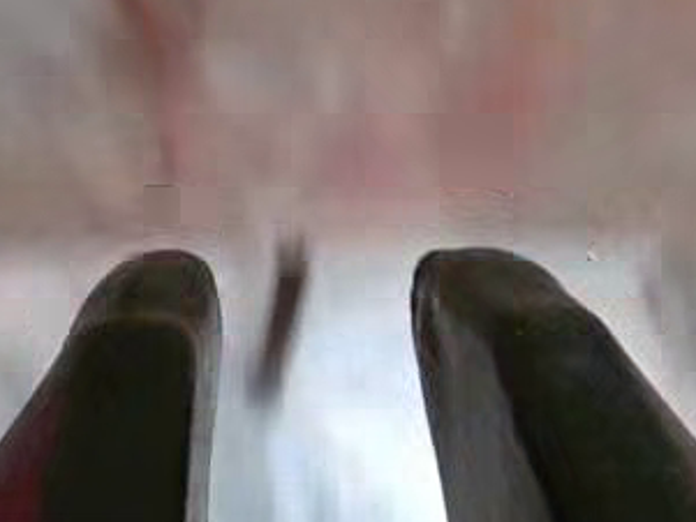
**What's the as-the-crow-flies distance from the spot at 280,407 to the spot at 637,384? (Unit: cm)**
59.7 centimetres.

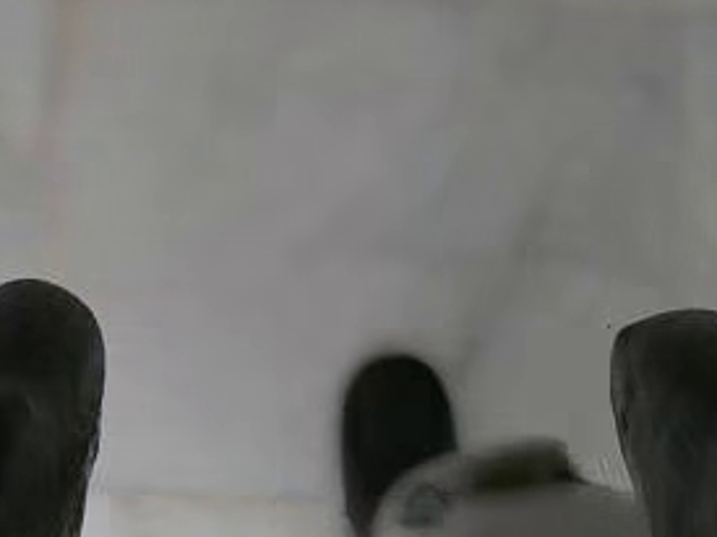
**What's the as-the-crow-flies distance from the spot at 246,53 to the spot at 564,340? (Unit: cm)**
25.6 centimetres.

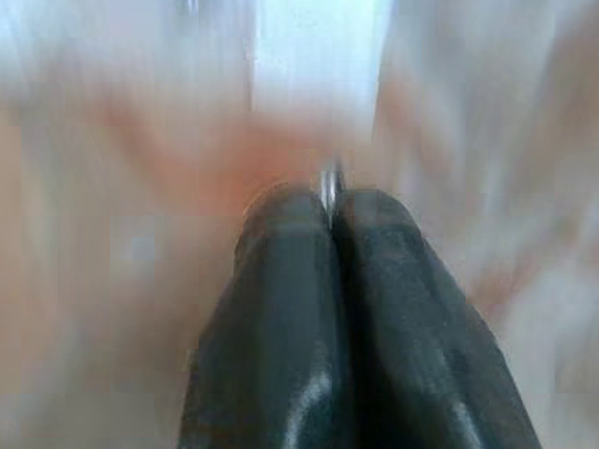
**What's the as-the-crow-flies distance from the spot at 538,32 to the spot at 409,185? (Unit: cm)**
5.1 centimetres.

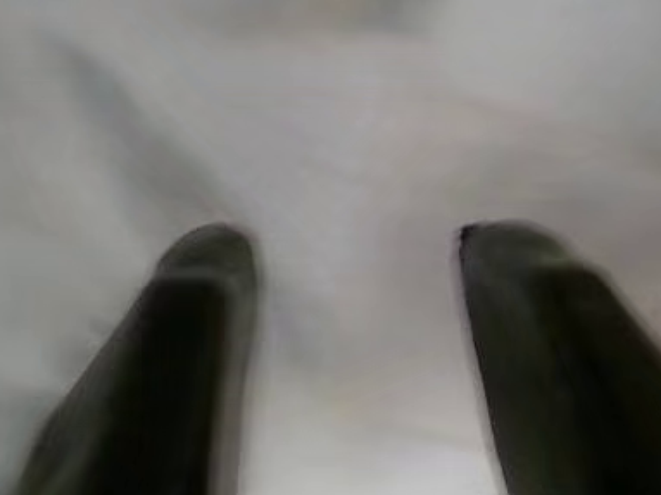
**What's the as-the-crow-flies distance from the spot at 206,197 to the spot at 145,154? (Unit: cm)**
6.6 centimetres.

